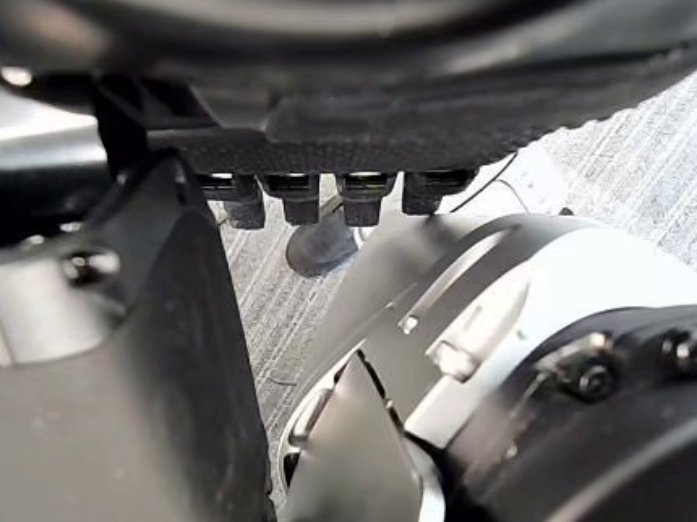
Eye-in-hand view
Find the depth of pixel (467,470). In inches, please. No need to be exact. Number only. 4
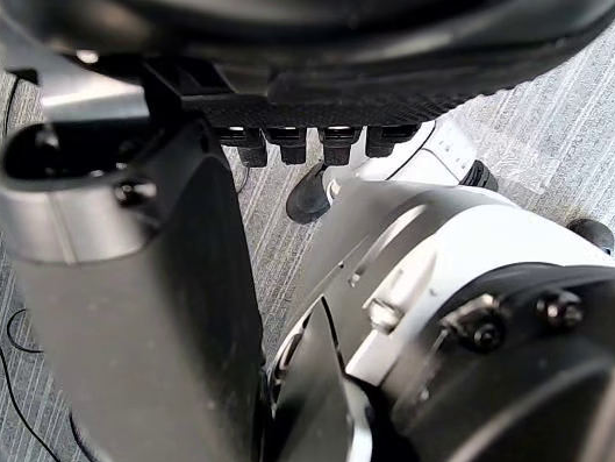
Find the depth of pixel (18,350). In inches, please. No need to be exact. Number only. 29
